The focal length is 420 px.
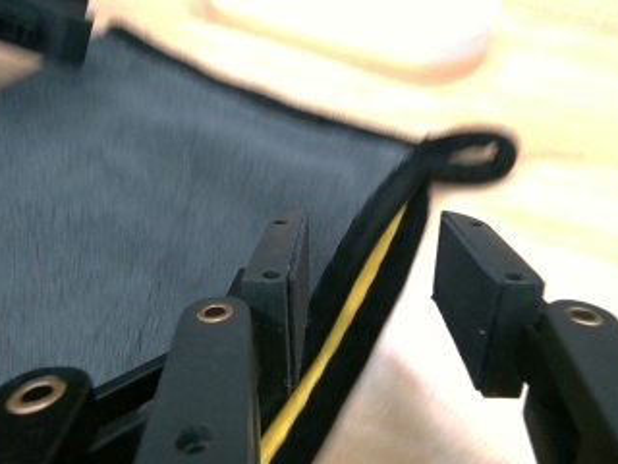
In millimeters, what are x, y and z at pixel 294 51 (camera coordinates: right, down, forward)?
(-7, -96, 222)

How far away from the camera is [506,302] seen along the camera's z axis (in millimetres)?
70

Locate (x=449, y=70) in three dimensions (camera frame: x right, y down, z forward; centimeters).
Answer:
(6.9, -7.9, 20.0)

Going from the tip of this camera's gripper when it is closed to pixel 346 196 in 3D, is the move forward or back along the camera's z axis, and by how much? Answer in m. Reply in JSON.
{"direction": "forward", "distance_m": 0.051}

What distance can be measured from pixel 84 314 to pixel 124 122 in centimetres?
9.1

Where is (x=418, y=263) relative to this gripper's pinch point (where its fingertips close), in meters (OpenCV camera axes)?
(0.021, 0.005, 0.032)

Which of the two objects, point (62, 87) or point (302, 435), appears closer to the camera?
point (302, 435)

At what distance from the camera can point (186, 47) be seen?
23.0 cm

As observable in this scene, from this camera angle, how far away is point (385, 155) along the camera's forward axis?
173mm

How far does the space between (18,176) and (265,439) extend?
149 millimetres

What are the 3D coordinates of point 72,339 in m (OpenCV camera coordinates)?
(-0.073, 0.033, 0.135)

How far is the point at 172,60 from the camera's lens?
0.215 meters

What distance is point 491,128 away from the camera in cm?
18.1

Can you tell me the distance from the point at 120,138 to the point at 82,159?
0.018 metres

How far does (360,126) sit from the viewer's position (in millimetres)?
186

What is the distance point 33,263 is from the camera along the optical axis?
153 millimetres

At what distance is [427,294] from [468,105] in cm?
10.3

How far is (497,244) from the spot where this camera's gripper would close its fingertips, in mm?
36

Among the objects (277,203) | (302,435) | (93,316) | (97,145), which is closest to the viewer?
(302,435)

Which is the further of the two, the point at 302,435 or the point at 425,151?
the point at 425,151

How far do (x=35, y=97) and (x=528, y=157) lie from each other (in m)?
0.223

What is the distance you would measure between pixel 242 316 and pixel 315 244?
0.081 meters

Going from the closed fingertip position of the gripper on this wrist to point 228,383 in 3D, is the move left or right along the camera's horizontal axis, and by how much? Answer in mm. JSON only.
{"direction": "left", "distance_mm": 27}

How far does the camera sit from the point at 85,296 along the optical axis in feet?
0.472

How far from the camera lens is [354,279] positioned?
0.461ft

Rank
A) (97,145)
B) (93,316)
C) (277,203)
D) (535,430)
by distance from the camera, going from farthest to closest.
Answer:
(97,145) > (277,203) > (93,316) > (535,430)

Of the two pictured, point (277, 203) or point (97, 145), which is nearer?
point (277, 203)
